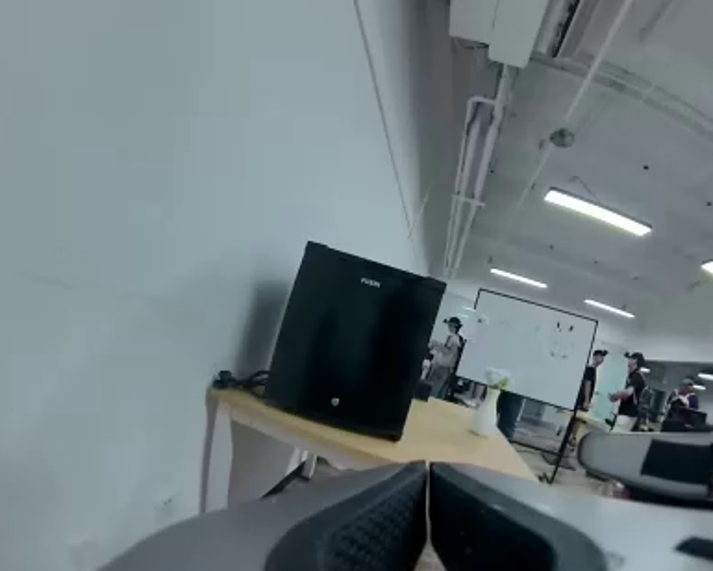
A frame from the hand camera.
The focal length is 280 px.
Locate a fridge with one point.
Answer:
(354, 342)
